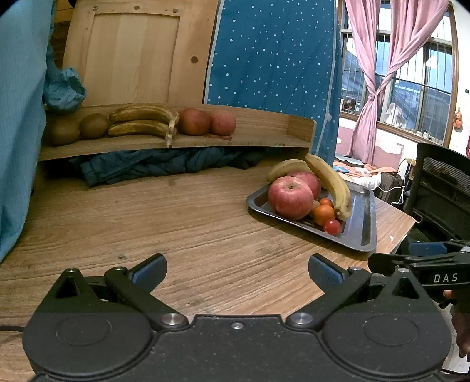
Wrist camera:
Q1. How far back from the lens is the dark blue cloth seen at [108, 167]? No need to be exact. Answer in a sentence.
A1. It's 33 cm away.

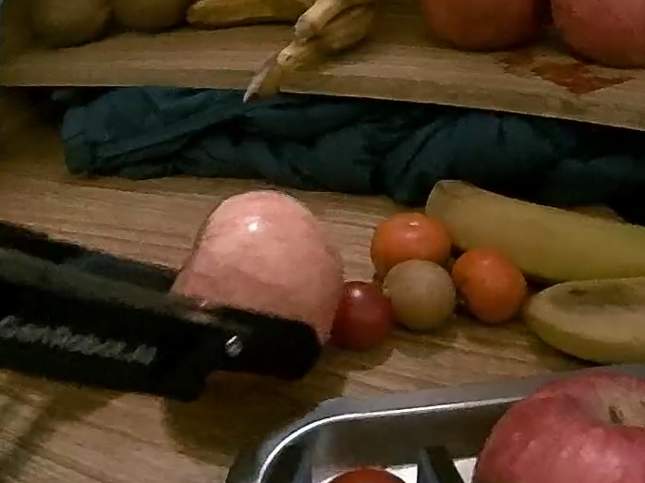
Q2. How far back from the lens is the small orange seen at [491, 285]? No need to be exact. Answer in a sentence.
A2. It's 25 cm away.

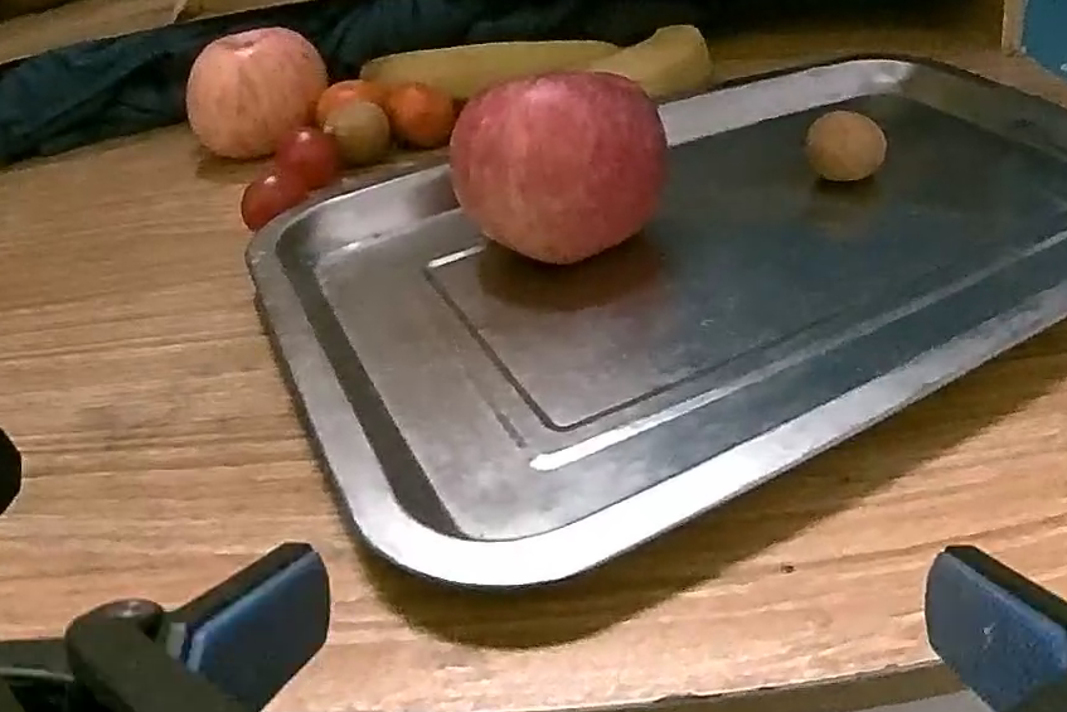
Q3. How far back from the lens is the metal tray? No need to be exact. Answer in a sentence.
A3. It's 23 cm away.

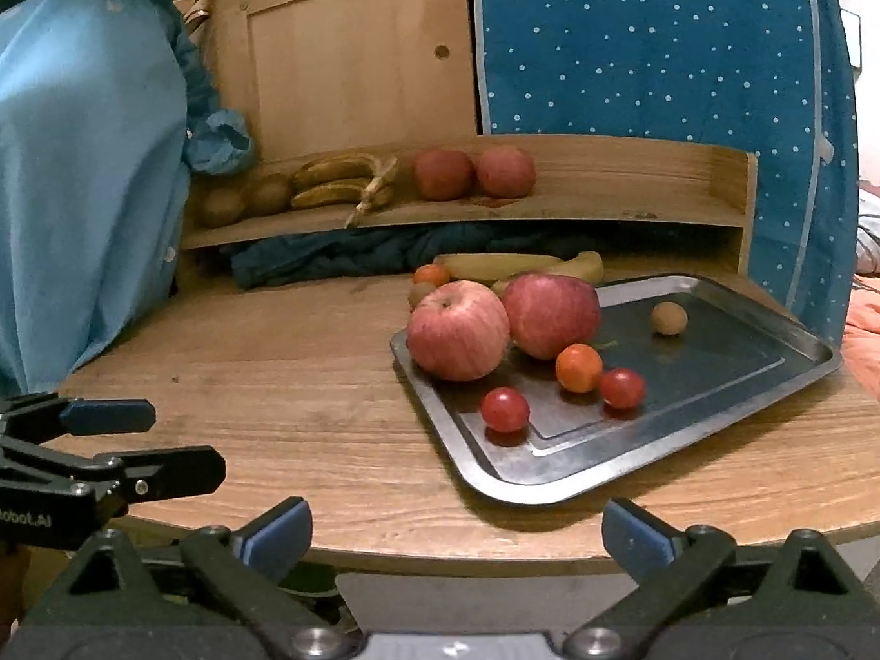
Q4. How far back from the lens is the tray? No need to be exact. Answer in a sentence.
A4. It's 30 cm away.

